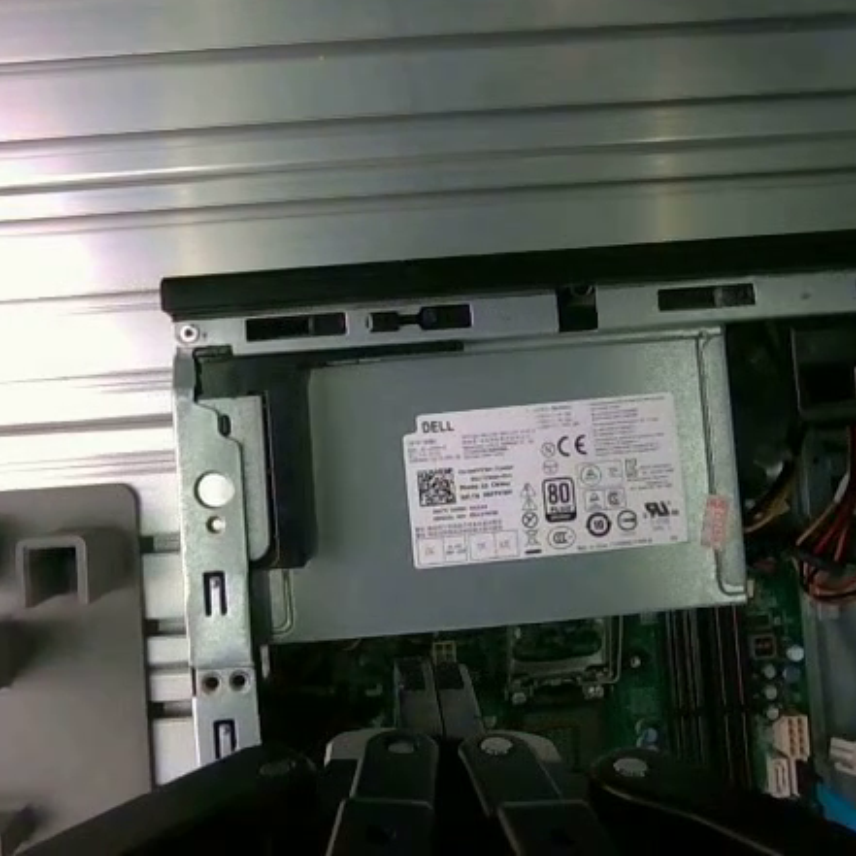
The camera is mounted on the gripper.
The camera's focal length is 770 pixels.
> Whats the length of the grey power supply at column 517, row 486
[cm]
around 11.8 cm
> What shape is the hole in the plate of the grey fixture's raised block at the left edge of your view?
Roughly square
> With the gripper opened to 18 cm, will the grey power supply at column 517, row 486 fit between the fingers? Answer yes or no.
yes
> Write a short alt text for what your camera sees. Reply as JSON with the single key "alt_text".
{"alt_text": "A robot gripper above an open computer case with a labelled metal unit inside, resting on a ridged metal surface"}
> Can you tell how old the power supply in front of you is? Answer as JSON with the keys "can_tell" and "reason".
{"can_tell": false, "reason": "The photo doesn't show the power supply's age, and I can't read a manufacturing date from it."}
